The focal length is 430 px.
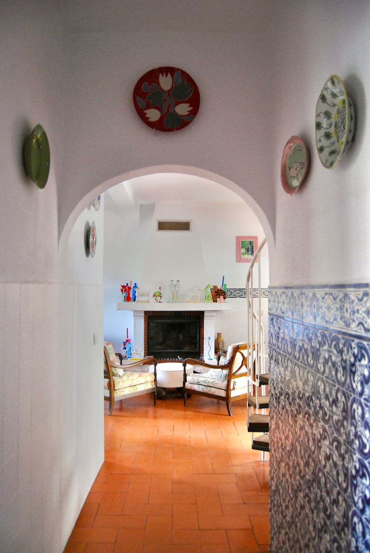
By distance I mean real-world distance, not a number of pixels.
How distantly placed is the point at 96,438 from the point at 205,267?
14.6ft

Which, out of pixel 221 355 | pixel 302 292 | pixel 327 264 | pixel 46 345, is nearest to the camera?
pixel 327 264

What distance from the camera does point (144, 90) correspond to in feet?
7.97

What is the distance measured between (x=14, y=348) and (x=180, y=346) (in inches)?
230

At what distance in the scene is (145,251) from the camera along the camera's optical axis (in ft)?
24.7

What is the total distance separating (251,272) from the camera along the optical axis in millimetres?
3406

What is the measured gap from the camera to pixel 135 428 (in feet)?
15.3

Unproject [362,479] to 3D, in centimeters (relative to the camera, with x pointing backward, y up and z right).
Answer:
(-119, -56, 49)

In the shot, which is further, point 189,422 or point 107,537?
point 189,422

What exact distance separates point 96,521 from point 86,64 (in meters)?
2.81

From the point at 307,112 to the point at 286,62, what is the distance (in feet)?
1.51

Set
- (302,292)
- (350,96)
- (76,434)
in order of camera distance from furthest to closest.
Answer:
(76,434), (302,292), (350,96)

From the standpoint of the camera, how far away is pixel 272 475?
2.32m

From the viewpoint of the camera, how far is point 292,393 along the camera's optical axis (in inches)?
77.3

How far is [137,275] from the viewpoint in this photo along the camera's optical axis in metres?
7.63

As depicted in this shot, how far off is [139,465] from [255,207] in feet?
8.08

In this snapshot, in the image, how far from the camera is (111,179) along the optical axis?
246 cm

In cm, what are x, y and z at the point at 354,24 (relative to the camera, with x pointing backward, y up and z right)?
(-127, 74, 50)

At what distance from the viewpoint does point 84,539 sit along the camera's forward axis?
258 cm

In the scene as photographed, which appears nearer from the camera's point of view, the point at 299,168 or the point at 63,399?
the point at 299,168

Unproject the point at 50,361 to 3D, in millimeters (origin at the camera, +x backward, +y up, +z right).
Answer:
(-2299, -450, -717)

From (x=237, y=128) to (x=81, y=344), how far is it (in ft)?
5.89

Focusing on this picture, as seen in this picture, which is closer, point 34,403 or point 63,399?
point 34,403
